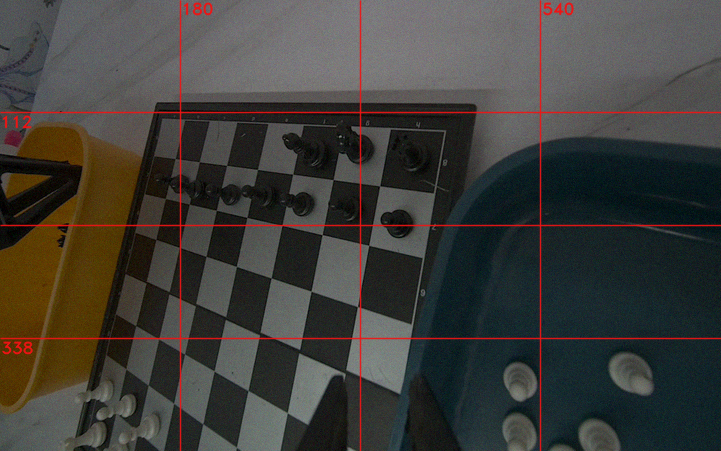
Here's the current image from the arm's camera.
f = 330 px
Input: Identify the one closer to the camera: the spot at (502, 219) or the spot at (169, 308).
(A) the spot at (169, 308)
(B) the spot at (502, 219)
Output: (B)
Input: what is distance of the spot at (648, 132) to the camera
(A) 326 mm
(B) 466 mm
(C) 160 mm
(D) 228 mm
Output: (C)
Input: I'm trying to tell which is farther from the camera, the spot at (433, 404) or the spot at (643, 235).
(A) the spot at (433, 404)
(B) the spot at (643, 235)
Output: (B)
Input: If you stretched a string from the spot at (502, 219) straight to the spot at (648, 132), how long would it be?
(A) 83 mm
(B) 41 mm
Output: (A)
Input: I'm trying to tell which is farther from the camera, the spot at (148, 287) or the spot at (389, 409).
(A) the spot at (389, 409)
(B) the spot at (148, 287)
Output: (B)
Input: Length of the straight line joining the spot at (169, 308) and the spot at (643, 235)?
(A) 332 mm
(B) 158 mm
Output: (A)
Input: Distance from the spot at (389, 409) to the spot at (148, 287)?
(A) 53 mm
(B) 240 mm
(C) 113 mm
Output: (B)
